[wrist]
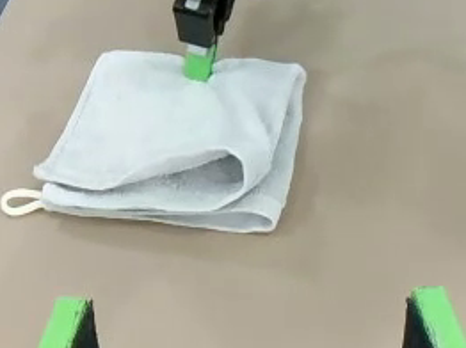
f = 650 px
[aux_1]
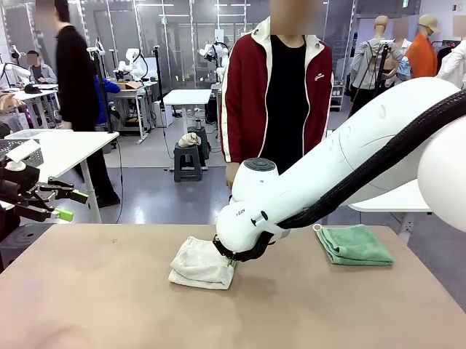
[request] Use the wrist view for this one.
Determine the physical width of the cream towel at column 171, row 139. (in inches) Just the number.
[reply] 7.6
